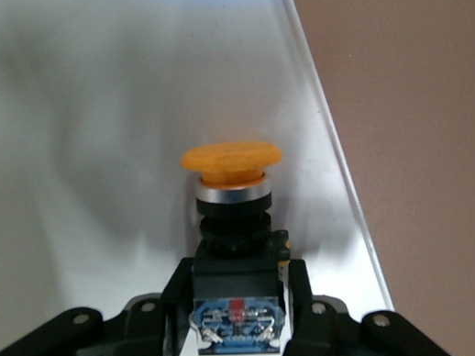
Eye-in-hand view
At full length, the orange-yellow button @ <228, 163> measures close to 4 cm.
